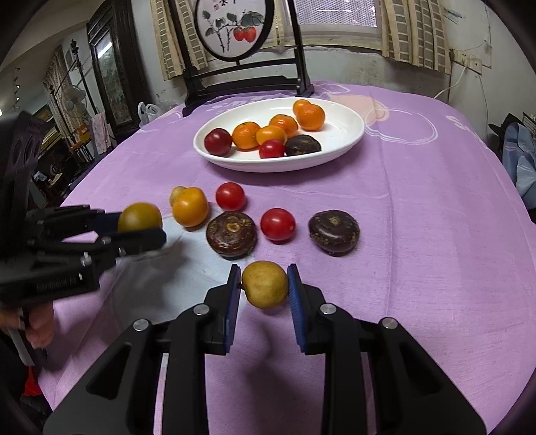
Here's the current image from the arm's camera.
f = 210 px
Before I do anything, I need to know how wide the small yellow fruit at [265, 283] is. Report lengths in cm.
2.4 centimeters
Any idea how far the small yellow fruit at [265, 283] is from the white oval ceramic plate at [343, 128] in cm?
28.0 centimeters
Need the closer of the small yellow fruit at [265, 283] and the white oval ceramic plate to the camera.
the small yellow fruit
